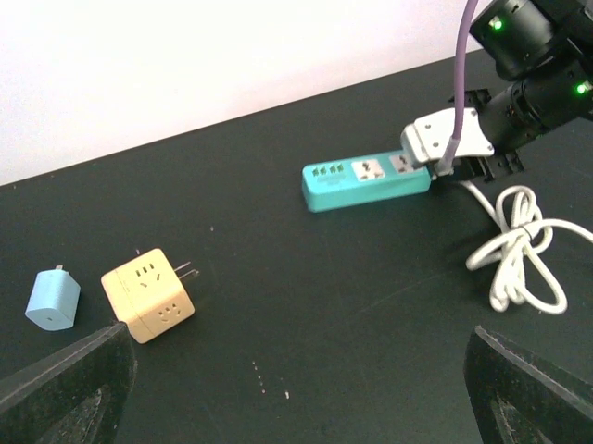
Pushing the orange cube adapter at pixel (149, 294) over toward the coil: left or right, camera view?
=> Right.
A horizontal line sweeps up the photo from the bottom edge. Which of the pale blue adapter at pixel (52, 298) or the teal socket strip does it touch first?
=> The pale blue adapter.
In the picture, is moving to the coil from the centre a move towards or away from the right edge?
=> Towards.
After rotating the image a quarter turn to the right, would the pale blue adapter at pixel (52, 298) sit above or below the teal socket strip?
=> Above.
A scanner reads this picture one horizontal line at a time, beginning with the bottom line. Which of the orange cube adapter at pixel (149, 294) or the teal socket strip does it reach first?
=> The orange cube adapter.
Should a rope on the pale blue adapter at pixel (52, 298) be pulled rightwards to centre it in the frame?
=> Yes.
